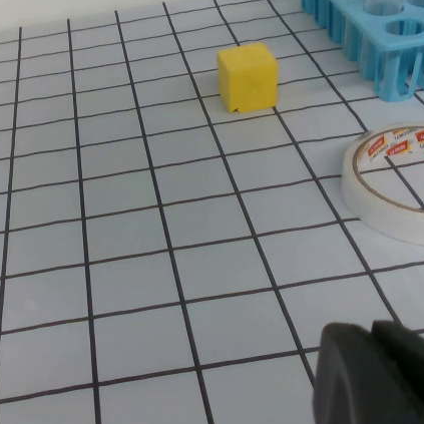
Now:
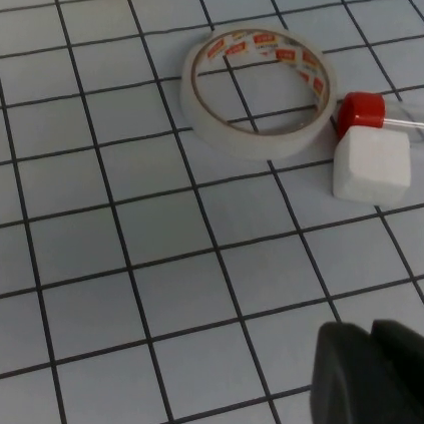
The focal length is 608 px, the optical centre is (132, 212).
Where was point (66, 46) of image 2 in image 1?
[220, 156]
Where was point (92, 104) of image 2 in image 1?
[247, 201]
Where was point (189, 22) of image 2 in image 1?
[344, 131]
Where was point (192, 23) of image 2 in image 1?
[347, 132]
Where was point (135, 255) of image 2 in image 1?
[307, 337]
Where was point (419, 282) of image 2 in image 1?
out of view
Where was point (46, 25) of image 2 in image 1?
[200, 141]
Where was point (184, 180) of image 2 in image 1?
[357, 266]
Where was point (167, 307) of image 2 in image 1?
hidden
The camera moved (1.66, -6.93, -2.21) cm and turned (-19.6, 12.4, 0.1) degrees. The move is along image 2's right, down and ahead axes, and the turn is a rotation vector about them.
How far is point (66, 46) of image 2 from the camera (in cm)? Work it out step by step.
Match in image 1: (220, 156)
Lens distortion: small
With the camera's turn undone = (220, 156) rotated by (19.6, -12.4, -0.1) degrees = (88, -69)
Disparity in y = -69 − 46 = -115 px
Pixels from centre = -69 − 212 = -281 px
Depth = (focal length × move down − pixels from centre × move ahead) / disparity = (608 × (-6.93) − (-281) × (-2.21)) / (-115) = (-4213.44 − 621.01) / (-115) = -4834.45 / (-115) = 42.0 cm
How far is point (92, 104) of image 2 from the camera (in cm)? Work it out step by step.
Match in image 1: (247, 201)
Lens distortion: small
With the camera's turn undone = (247, 201) rotated by (19.6, -12.4, -0.1) degrees = (116, -16)
Disparity in y = -16 − 104 = -120 px
Pixels from centre = -16 − 212 = -228 px
Depth = (focal length × move down − pixels from centre × move ahead) / disparity = (608 × (-6.93) − (-228) × (-2.21)) / (-120) = (-4213.44 − 503.88) / (-120) = -4717.32 / (-120) = 39.3 cm
